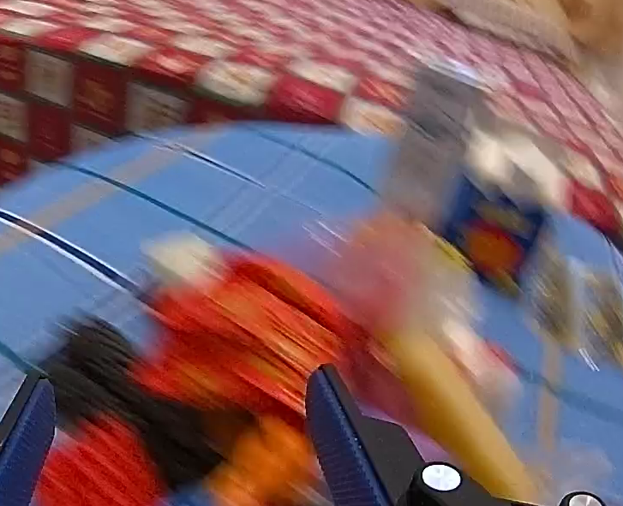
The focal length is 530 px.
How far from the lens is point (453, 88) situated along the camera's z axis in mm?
348

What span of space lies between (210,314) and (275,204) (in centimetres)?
22.1

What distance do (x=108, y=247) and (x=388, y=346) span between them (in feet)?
0.568

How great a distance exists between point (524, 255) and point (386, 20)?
134.4 centimetres

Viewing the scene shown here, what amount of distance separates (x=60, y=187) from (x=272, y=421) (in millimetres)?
256

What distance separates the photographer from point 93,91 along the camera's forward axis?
2.318 ft

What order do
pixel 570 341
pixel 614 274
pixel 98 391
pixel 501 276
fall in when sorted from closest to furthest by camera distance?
1. pixel 98 391
2. pixel 570 341
3. pixel 501 276
4. pixel 614 274

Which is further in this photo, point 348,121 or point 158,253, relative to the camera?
point 348,121

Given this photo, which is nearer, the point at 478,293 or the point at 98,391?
the point at 98,391

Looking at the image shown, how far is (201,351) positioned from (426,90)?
0.266 metres

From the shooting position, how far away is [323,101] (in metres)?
0.662

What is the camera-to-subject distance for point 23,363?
0.676 ft

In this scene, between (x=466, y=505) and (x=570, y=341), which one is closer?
(x=466, y=505)

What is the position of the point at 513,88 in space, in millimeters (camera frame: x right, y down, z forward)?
(477, -359, 1105)

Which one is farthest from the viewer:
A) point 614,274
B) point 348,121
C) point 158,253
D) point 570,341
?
point 348,121

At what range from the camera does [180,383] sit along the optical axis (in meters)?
0.167

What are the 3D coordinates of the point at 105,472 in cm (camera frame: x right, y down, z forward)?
(-6.7, 7.6, 16.0)

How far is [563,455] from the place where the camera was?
10.00 inches

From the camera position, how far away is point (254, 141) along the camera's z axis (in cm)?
45.6

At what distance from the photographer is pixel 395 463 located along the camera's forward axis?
8.2cm

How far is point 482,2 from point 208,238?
2.177m

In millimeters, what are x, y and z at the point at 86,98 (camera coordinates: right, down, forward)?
(-327, -234, 715)

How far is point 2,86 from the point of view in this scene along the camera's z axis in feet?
2.450
